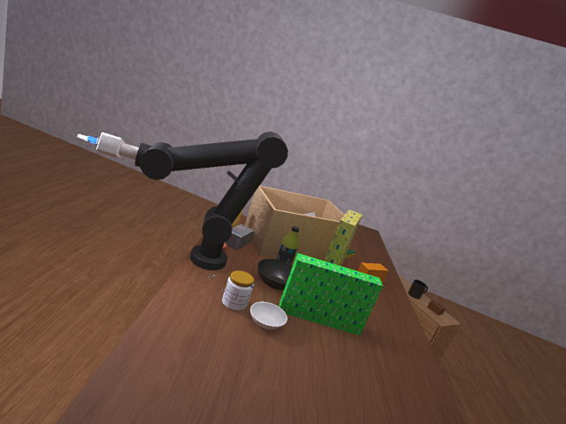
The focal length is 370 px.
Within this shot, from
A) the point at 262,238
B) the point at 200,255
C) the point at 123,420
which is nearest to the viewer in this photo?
the point at 123,420

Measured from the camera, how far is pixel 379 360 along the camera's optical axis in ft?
3.867

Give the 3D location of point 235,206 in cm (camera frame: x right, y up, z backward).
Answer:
(-16.6, 2.0, -131.2)

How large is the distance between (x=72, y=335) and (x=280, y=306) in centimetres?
135.2

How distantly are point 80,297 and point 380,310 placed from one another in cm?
177.6

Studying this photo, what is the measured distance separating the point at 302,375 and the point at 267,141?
71.5cm

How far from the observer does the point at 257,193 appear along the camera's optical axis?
174.4 cm

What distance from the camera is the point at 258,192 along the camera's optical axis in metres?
1.735

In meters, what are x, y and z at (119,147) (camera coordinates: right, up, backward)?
(-0.533, 0.210, -1.222)

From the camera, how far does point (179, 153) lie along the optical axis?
48.92 inches

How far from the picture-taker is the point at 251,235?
1.661m

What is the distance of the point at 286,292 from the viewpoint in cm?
122.9

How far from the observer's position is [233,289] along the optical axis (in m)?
1.159

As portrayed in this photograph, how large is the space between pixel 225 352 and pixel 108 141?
0.746m

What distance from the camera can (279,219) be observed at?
1.542 metres

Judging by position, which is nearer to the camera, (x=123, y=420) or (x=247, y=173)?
(x=123, y=420)

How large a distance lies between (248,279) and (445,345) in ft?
4.925

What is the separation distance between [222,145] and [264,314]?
577mm

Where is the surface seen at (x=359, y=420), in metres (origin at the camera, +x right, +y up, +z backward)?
(0.190, -0.519, -0.928)

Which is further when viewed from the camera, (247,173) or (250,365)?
(247,173)

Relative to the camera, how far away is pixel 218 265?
1370 mm

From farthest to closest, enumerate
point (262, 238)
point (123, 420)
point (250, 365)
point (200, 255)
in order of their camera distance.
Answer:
point (262, 238) → point (200, 255) → point (250, 365) → point (123, 420)
